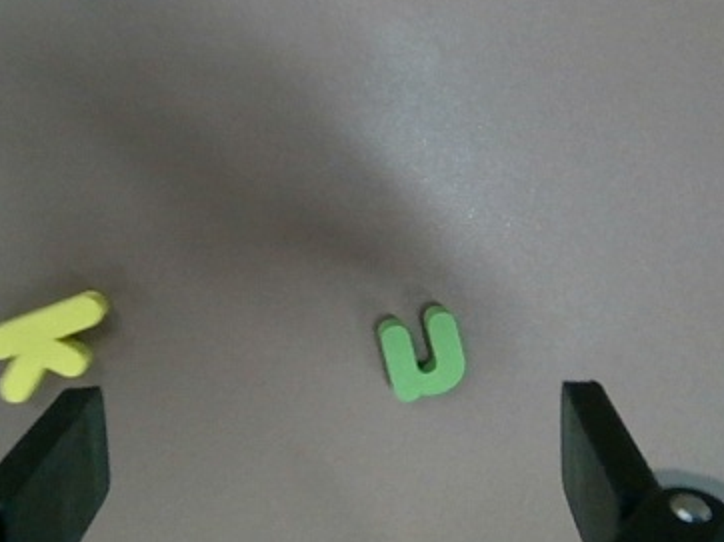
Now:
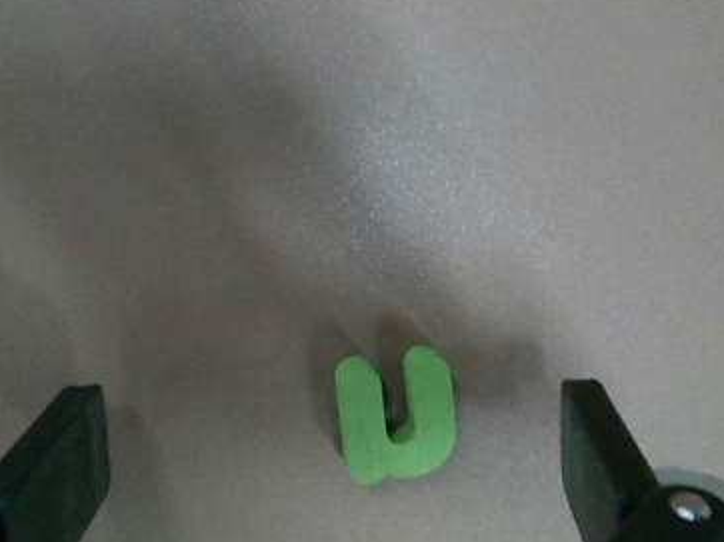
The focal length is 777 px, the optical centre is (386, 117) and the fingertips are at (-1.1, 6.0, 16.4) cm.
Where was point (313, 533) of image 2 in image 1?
[377, 438]
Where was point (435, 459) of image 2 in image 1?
[453, 380]
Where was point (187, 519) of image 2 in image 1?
[292, 436]
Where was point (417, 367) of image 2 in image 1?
[433, 321]
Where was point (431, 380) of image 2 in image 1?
[444, 329]
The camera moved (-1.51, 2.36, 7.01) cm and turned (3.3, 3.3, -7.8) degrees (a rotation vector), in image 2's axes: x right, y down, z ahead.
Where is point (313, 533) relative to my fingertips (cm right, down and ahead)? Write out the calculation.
In image 1: (377, 438)
Lens distortion: small
Corrected for the turn = (377, 438) rotated by (-3.3, -3.3, 7.8) degrees = (284, 486)
Parallax in y = 486 − 533 = -47 px
Pixels from centre = 486 − 117 = 369 px
Depth = (focal length × move down − pixels from centre × move ahead) / parallax = (777 × 2.36 − 369 × 7.01) / (-47) = (1833.72 − 2586.69) / (-47) = -752.97 / (-47) = 16.0 cm
Right of the camera = (x − centre x) × depth / focal length = (313 − 386) × 16.0 / 777 = -1.5 cm
Down from the camera = (y − centre y) × depth / focal length = (533 − 117) × 16.0 / 777 = 8.6 cm
Offset = (right, down, depth) − fingertips = (-1.5, 8.6, 16.0) − (-1.1, 6.0, 16.4) = (-0.4, 2.6, -0.4) cm
Is that point where the fingertips would close? no
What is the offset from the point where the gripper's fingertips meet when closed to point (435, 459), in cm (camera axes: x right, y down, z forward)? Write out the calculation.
In image 1: (453, 380)
Lens distortion: small
Corrected for the turn = (453, 380) rotated by (-3.3, -3.3, 7.8) degrees = (369, 434)
Parallax in x = 369 − 435 = -66 px
Pixels from centre = 369 − 386 = -17 px
Depth = (focal length × move right − pixels from centre × move ahead) / parallax = (777 × (-1.51) − (-17) × 7.01) / (-66) = (-1173.27 − (-119.17)) / (-66) = -1054.1 / (-66) = 16.0 cm
Right of the camera = (x − centre x) × depth / focal length = (435 − 386) × 16.0 / 777 = 1.0 cm
Down from the camera = (y − centre y) × depth / focal length = (459 − 117) × 16.0 / 777 = 7.0 cm
Offset = (right, down, depth) − fingertips = (1.0, 7.0, 16.0) − (-1.1, 6.0, 16.4) = (2.1, 1.0, -0.4) cm
Is that point where the fingertips would close? maybe
